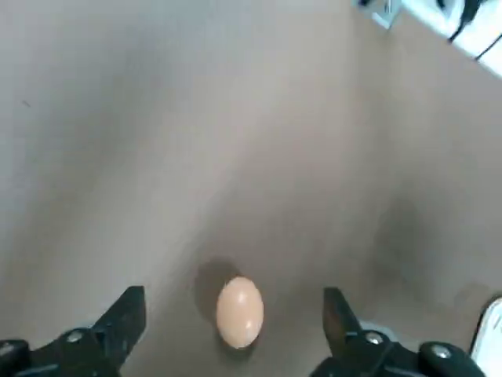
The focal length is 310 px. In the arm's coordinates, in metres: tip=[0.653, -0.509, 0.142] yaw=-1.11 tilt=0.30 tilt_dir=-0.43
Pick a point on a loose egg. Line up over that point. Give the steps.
Loose egg: pixel (239, 312)
Spot straight below the gripper: (212, 255)
Offset right in the picture ≈ 0.018 m
Offset up in the picture ≈ -0.042 m
Picture right, in the arm's axes = (cos(yaw), sin(yaw)) = (cos(-1.11), sin(-1.11)) = (0.445, -0.896)
Picture up, in the arm's axes = (-sin(yaw), cos(yaw)) = (0.896, 0.445)
Move = offset right × picture right + offset up × picture up = 0.018 × (0.445, -0.896) + (-0.042) × (0.896, 0.445) = (-0.030, -0.035) m
New position = tip + move = (0.653, -0.509) + (-0.030, -0.035) = (0.623, -0.544) m
Distance to move = √((-0.030)² + (-0.035)²) = 0.046 m
Lined up already (within 0.02 m)? 0.046 ≥ 0.02, so no
